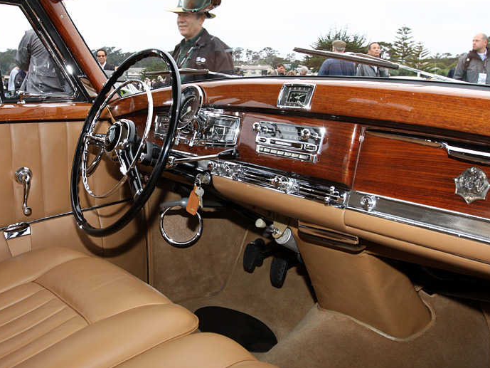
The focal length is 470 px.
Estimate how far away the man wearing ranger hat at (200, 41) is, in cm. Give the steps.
Edge pixels: (179, 1), (189, 81)
True size ≈ 34.1 cm
Size in pixels = √((189 - 179)² + (81 - 1)²) = 81 px
Depth = focal length · true size / size in pixels = 470 · 34.1 / 81 = 197.9 cm
